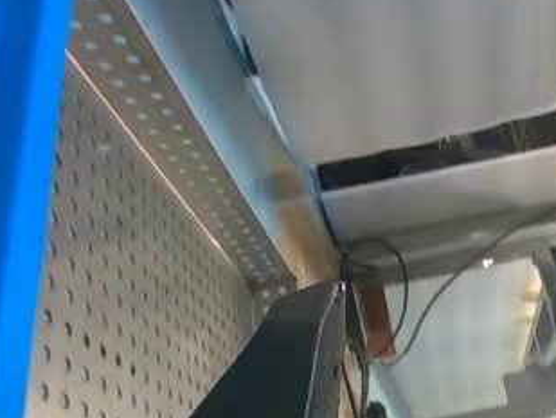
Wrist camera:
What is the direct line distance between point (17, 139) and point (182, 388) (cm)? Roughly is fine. approximately 28 cm
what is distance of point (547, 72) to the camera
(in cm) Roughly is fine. approximately 82 cm
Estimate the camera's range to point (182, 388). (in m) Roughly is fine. approximately 0.45 m
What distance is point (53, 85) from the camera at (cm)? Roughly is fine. approximately 22 cm
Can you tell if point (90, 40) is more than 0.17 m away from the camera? yep
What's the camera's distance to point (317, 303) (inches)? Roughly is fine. approximately 4 in
